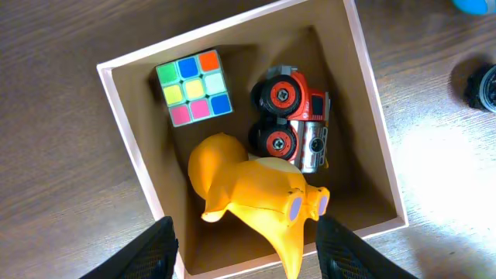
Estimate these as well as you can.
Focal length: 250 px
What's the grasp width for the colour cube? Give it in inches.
2.2in
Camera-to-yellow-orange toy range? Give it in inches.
8.0in
